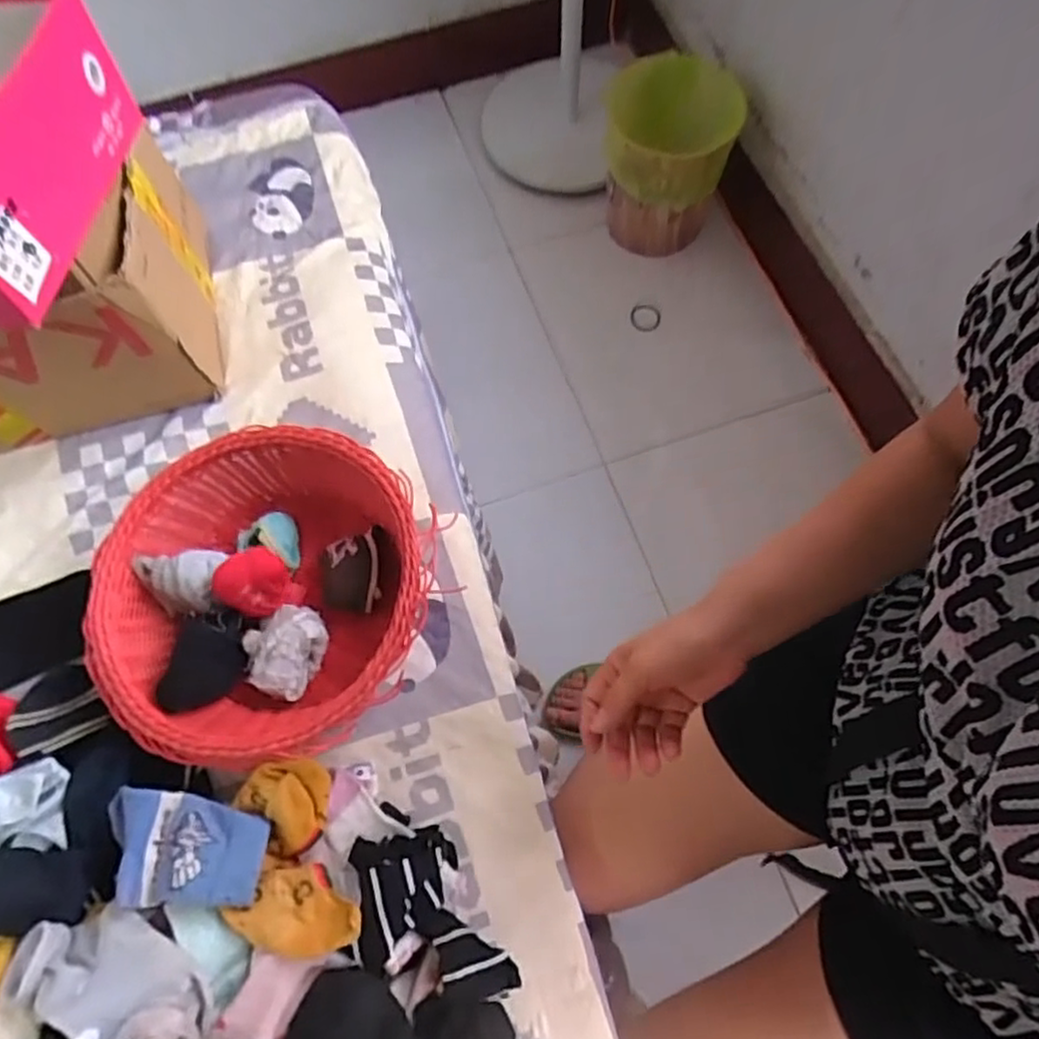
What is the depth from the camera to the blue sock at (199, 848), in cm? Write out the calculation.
Opposite edges: (112, 831), (270, 831)
Real size across the view ≈ 11.3 cm
Apparent size = 270 − 112 = 158 px
Focal length ≈ 700 px
Distance from the camera = focal length × real size ÷ apparent size = 700 × 11.3 ÷ 158 = 50.1 cm
